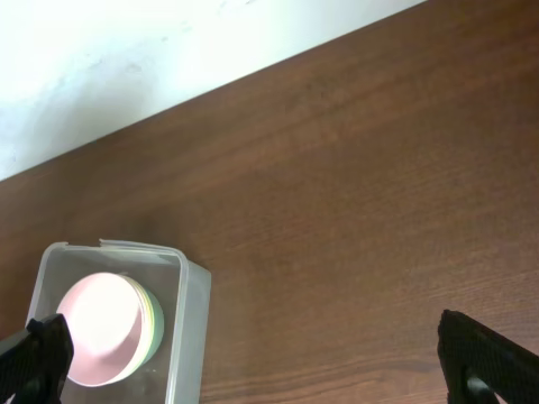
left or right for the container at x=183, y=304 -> Easy: left.
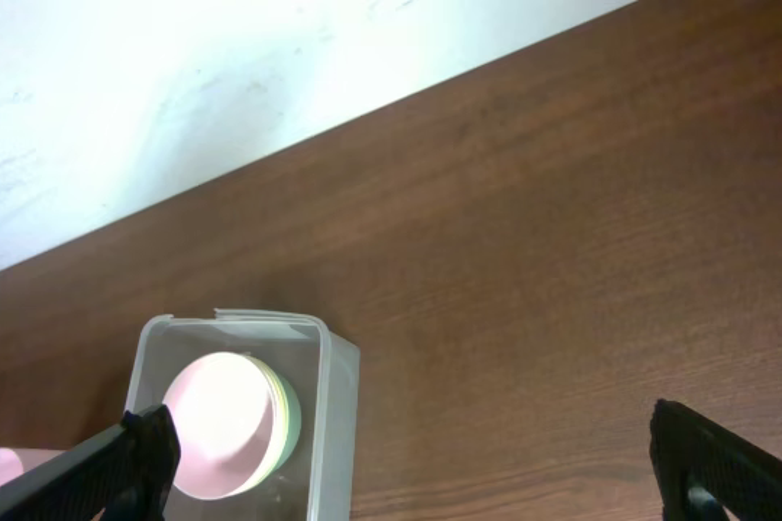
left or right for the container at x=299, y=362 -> Easy: left.
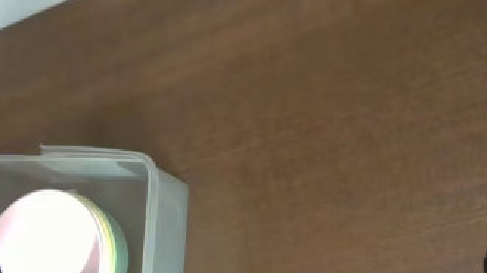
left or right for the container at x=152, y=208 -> Easy: left.
